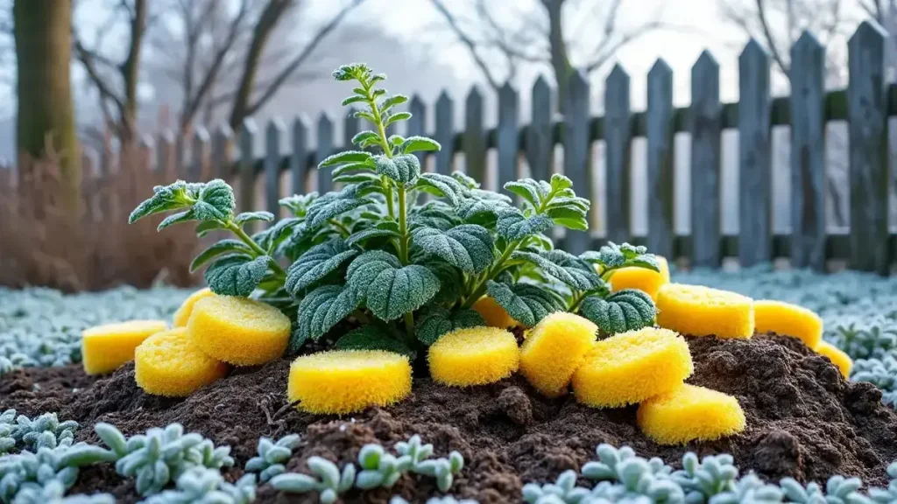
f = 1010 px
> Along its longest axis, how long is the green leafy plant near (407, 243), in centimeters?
42.8 centimeters.
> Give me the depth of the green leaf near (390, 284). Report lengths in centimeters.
76.7 centimeters.
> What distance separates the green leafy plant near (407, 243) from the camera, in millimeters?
845 millimeters.
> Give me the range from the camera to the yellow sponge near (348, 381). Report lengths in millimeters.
718 millimeters.
